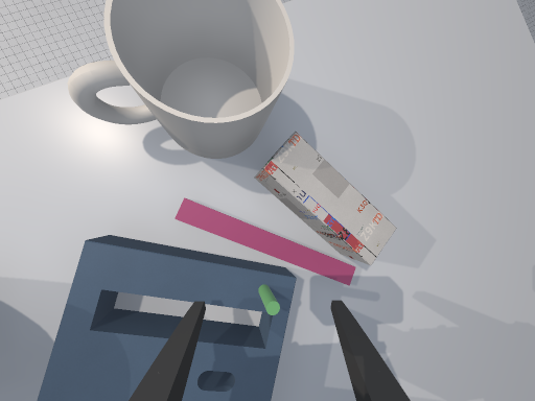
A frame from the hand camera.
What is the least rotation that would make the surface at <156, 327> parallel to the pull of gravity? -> About 0 degrees.
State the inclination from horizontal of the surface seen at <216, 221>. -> About 0 degrees.
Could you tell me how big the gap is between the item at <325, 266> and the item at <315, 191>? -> About 0.5 cm.
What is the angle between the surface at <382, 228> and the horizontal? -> About 0 degrees.
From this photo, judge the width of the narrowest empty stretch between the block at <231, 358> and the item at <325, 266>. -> About 0.5 cm.
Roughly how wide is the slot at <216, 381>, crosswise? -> About 1.2 cm.
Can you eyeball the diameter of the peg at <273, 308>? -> About 0.7 cm.
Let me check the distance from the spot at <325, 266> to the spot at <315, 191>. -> About 7.1 cm.
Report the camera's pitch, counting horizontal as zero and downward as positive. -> About 78 degrees.
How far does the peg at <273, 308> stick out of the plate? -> About 2.5 cm.
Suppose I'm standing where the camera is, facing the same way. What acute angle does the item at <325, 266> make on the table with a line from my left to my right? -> About 23 degrees.
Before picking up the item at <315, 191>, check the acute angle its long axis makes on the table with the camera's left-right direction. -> About 40 degrees.
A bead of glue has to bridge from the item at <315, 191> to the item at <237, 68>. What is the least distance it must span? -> About 1.7 cm.
